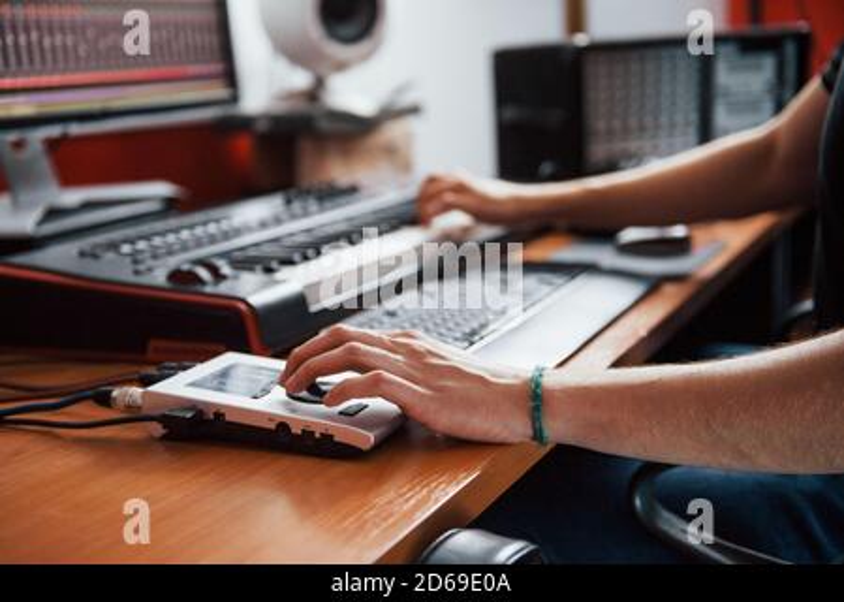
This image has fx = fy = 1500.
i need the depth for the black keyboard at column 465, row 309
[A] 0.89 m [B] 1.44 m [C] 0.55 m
B
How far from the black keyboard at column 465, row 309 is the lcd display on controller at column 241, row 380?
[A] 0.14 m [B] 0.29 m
B
